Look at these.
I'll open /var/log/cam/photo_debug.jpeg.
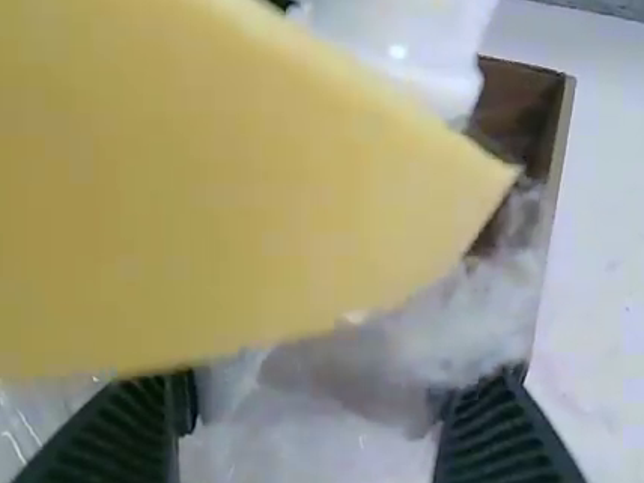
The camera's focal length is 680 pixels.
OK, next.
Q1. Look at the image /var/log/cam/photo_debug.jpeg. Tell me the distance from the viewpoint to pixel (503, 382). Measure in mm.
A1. Approx. 109 mm.

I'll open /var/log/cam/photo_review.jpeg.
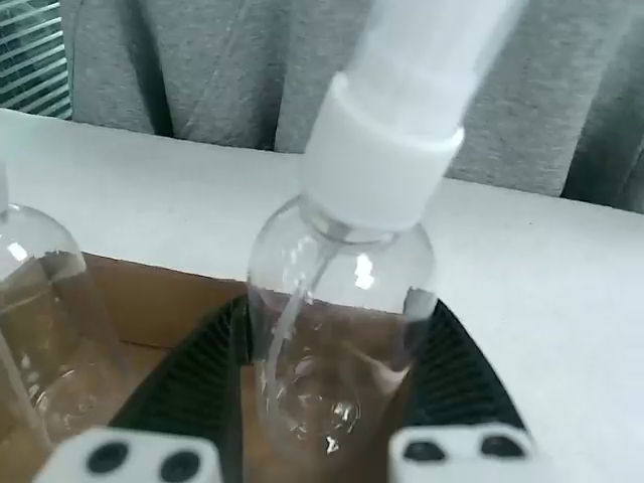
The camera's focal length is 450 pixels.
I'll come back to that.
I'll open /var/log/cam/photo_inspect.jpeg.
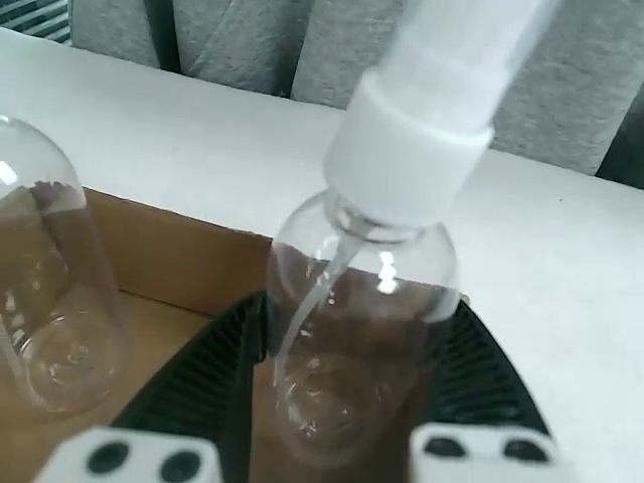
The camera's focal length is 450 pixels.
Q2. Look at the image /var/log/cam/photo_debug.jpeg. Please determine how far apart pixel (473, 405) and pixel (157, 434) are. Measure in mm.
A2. Approx. 49 mm.

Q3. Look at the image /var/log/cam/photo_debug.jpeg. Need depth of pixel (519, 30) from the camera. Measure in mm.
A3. Approx. 434 mm.

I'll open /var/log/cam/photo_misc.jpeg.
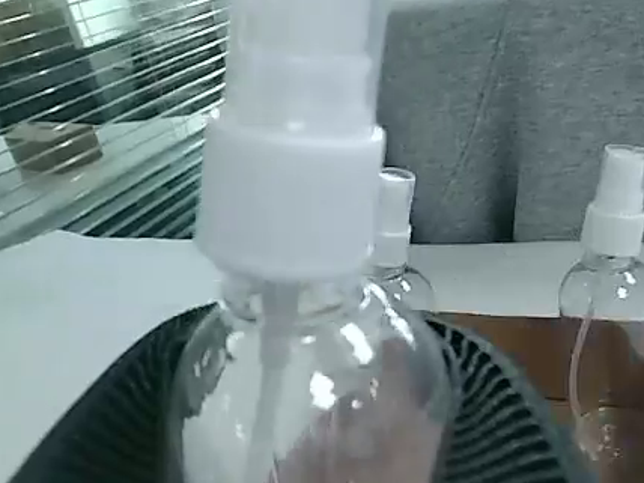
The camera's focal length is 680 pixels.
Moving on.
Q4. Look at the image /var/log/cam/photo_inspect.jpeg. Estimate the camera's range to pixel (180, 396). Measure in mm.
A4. Approx. 86 mm.

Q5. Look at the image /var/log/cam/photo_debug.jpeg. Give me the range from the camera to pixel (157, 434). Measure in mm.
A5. Approx. 101 mm.

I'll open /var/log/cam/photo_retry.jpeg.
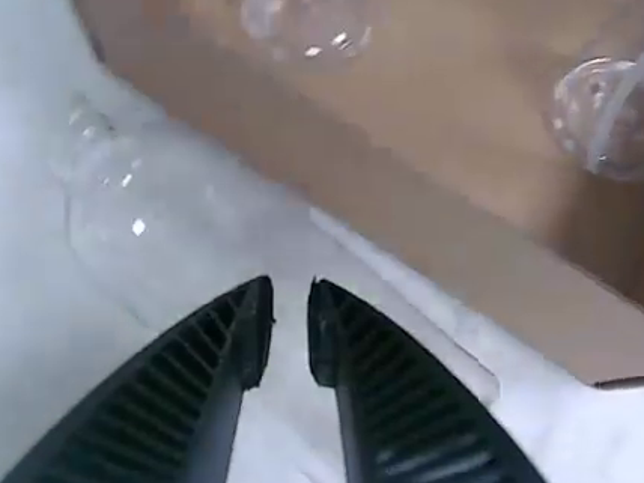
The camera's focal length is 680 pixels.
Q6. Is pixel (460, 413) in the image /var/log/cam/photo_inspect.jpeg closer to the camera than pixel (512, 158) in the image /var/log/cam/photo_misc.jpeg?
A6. Yes.

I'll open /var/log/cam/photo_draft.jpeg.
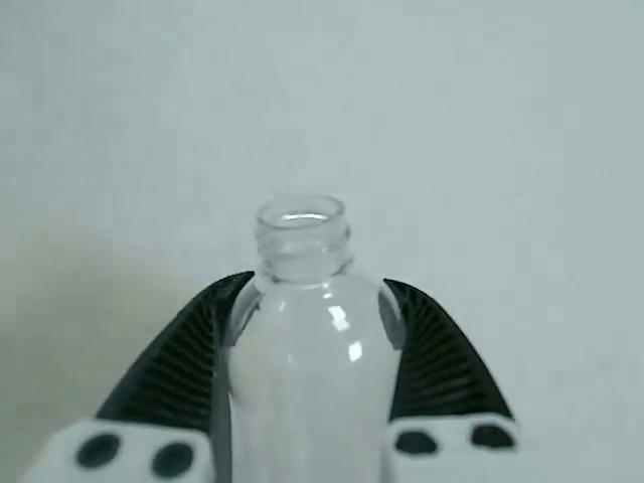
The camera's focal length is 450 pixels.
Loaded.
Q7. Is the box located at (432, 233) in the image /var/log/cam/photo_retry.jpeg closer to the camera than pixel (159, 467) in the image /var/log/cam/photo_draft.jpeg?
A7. No.

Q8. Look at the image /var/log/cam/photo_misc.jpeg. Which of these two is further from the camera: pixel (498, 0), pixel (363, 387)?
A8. Pixel (498, 0).

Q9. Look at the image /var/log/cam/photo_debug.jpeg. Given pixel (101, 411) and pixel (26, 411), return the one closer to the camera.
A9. Pixel (101, 411).

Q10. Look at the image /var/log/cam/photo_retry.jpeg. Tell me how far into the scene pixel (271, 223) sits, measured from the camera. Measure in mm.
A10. Approx. 203 mm.

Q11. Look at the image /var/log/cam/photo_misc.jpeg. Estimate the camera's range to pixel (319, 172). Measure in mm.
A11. Approx. 83 mm.

